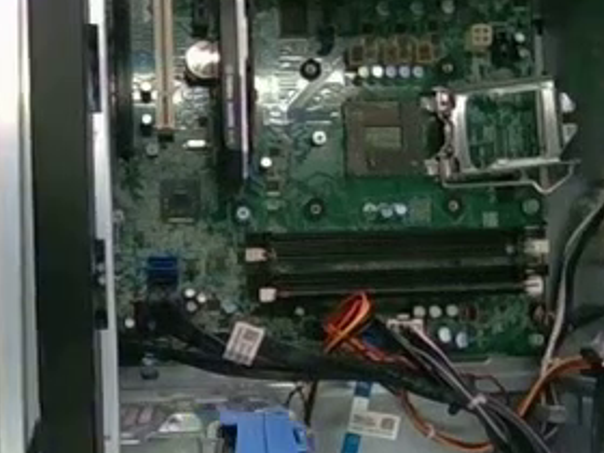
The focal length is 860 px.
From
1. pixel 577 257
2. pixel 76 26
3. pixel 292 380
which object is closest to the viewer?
pixel 76 26

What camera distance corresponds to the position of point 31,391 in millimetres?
446

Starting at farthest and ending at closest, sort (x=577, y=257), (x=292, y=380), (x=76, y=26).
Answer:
(x=577, y=257)
(x=292, y=380)
(x=76, y=26)

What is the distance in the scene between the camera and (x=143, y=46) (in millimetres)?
451

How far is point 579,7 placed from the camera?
1.500ft

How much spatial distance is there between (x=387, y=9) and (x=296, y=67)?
2.28 inches

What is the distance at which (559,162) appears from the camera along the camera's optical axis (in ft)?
1.517

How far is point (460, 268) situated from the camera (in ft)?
1.517

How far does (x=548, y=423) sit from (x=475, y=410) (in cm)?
6.9

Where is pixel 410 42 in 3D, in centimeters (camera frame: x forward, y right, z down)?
(47.9, 5.7, -9.8)

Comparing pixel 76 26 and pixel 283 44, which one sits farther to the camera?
pixel 283 44

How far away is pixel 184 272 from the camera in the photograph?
446mm

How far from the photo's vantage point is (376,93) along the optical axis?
475 millimetres

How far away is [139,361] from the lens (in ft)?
1.445

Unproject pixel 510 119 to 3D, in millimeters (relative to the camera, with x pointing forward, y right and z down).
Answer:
(484, 111, -57)

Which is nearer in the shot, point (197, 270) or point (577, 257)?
point (197, 270)

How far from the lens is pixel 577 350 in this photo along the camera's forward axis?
0.483 m

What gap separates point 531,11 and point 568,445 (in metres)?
0.233

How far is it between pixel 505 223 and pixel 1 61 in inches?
11.32

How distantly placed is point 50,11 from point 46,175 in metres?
0.057

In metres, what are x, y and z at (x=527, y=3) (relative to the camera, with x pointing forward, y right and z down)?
(0.491, 0.121, -0.120)

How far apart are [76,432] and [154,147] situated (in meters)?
0.203
